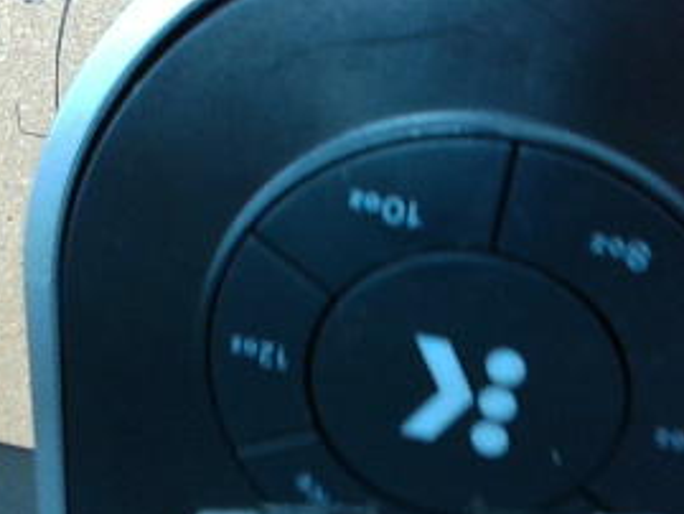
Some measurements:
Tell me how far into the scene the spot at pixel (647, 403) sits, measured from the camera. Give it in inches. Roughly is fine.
4
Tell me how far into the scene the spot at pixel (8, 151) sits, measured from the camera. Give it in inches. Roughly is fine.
18
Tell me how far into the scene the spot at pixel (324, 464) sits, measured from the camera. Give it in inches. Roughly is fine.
4
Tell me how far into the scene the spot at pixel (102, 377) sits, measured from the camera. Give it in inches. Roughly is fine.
4
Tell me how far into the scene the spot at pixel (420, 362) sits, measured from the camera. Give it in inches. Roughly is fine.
4
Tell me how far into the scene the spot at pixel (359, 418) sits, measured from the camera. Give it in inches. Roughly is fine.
4
